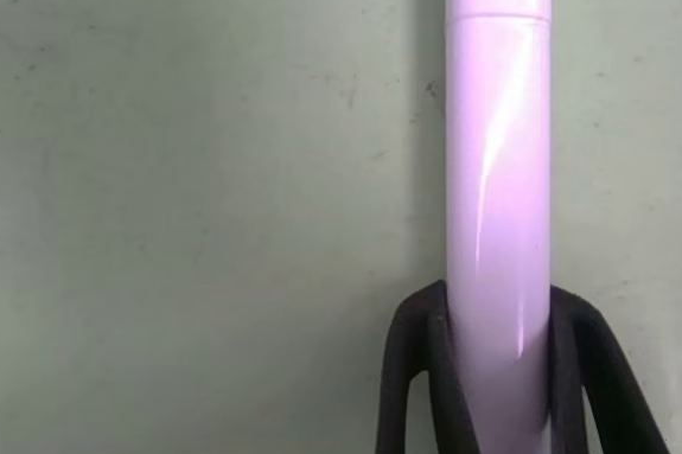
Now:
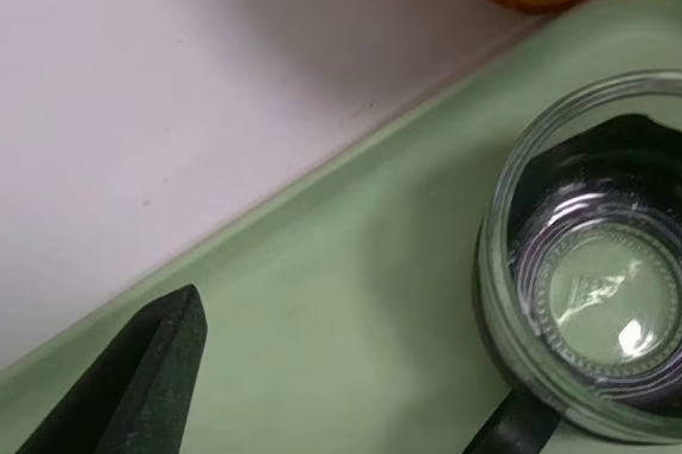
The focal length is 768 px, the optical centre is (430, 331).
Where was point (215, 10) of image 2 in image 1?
out of view
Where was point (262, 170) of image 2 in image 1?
out of view
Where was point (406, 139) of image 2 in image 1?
out of view
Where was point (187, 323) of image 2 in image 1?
on the gripper
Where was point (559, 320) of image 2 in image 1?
out of view
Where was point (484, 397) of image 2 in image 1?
out of view
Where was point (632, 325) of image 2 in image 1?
out of view
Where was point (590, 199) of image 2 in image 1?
out of view
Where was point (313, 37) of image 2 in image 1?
out of view
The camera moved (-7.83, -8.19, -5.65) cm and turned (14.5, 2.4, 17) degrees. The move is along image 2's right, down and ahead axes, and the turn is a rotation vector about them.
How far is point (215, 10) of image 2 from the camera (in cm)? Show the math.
Same point in image 1: out of view, so can't triangulate
Depth ≈ 21.3 cm
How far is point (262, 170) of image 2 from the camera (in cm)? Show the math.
Same point in image 1: out of view, so can't triangulate
Depth ≈ 20.6 cm
